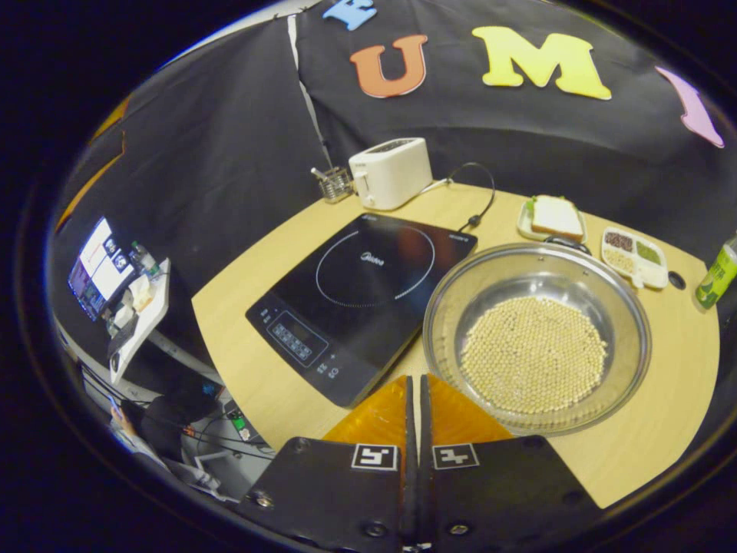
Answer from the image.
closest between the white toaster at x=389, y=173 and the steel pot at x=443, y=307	steel pot
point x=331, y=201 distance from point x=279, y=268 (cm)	30.7
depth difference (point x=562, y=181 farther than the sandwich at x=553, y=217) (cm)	10.9
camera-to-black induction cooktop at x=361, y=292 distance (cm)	32.9
